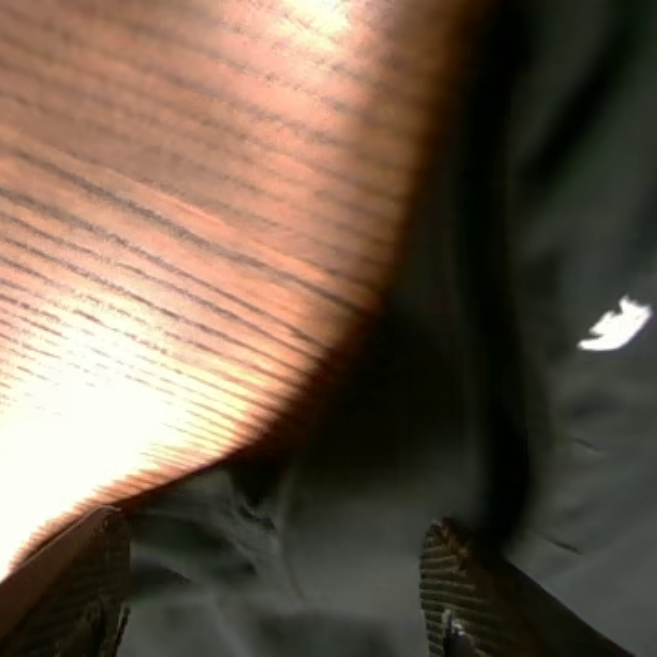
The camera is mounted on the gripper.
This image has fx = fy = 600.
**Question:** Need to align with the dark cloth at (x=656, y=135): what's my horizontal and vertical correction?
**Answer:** 89 millimeters to the right and 52 millimeters up

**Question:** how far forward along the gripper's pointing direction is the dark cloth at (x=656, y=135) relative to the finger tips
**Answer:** 74 millimeters

